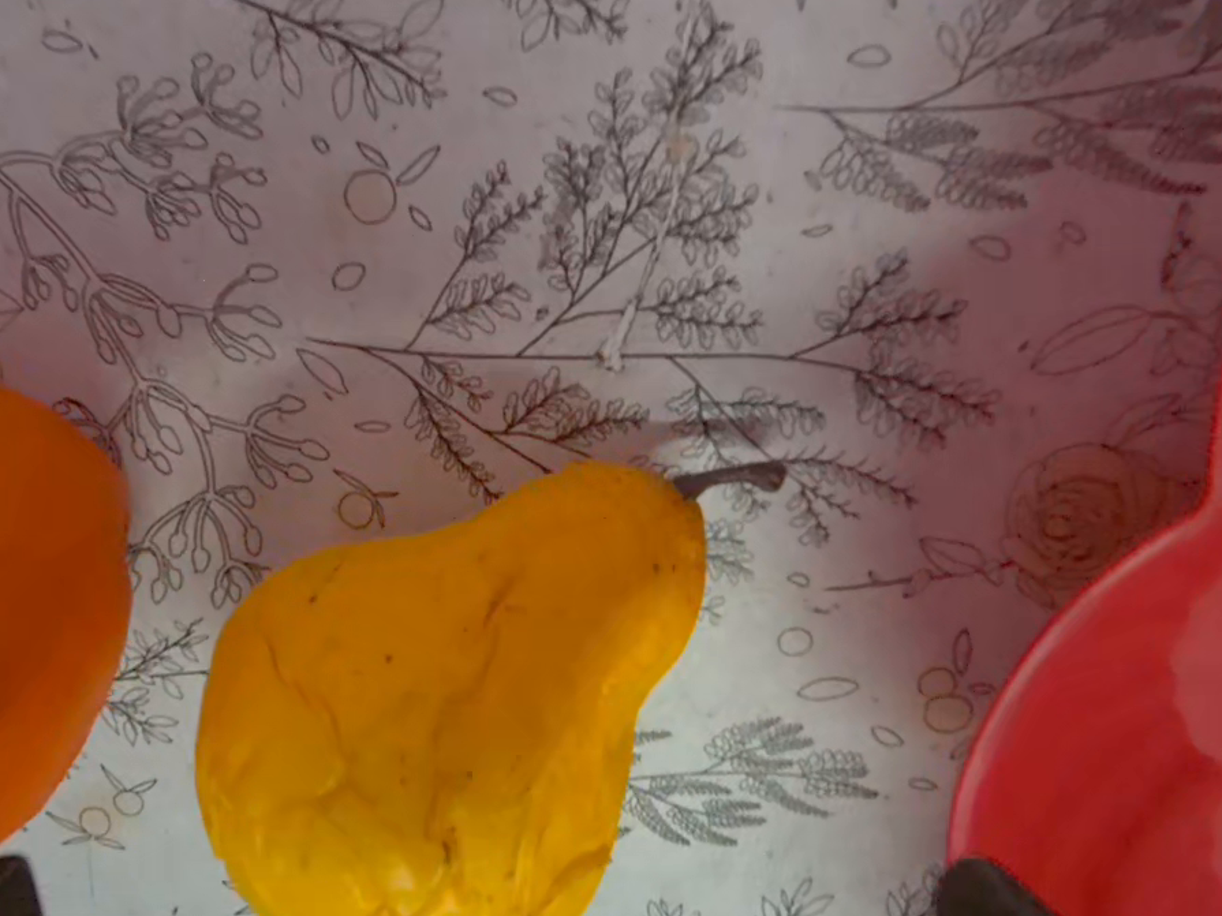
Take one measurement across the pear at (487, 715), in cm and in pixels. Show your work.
Actual span: about 6.4 cm
Endpoints: (228, 621), (631, 767)
Apparent span = sqrt((631 - 228)^2 + (767 - 621)^2) = 429 px
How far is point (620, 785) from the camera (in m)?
0.140
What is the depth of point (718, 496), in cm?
17.0
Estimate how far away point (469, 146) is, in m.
0.161
